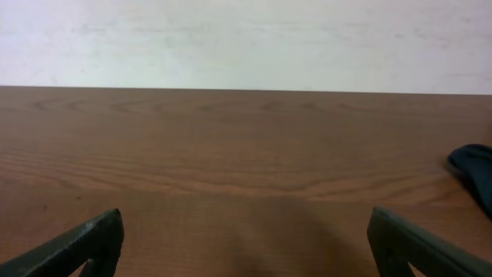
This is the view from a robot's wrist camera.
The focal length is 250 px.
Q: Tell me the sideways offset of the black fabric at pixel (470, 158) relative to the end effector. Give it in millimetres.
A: 294 mm right
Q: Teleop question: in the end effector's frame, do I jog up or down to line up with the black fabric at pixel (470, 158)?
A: down
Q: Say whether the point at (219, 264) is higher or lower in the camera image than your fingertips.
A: lower
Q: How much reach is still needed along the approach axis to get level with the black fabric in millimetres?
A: 212 mm
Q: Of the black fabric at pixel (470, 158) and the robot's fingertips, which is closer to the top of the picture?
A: the black fabric at pixel (470, 158)
